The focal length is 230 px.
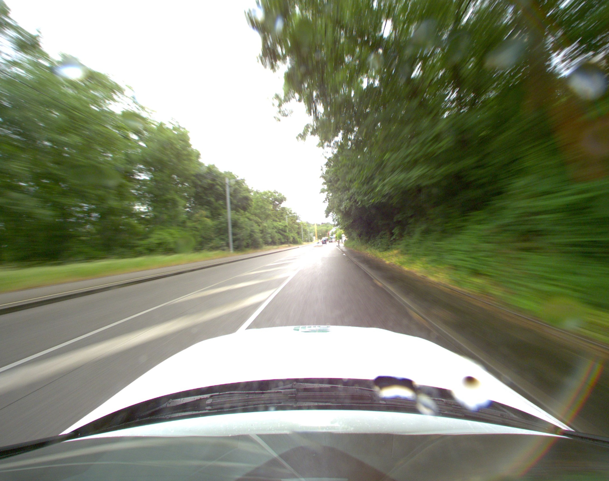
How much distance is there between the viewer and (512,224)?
516cm

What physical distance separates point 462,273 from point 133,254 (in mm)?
21133

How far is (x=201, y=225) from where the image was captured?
24237mm

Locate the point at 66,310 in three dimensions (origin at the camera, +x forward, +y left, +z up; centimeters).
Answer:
(541, 574, -167)

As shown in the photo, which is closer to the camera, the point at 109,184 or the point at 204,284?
the point at 204,284

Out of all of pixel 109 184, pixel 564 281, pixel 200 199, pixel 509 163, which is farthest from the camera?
pixel 200 199

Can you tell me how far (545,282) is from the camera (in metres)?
3.91

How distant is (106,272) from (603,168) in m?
16.6

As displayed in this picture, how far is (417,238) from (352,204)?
7.62 metres

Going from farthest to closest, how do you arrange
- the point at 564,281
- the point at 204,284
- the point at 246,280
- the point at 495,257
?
the point at 246,280 > the point at 204,284 > the point at 495,257 > the point at 564,281

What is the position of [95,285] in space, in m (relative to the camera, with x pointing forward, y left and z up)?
(8.28, 7.73, -1.66)

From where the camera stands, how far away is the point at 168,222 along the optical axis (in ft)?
72.2

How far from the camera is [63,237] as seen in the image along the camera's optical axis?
1566 centimetres

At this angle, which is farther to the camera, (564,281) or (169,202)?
(169,202)

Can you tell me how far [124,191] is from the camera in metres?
17.6

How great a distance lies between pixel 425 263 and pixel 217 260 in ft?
52.9

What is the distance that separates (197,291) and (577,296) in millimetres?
8381

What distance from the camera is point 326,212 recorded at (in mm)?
50004

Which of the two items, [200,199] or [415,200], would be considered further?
[200,199]

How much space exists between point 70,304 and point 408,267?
1075cm

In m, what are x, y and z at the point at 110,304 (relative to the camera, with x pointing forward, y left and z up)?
(5.85, 5.10, -1.65)

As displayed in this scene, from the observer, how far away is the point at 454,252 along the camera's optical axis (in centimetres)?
684

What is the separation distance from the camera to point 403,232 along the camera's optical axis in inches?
616
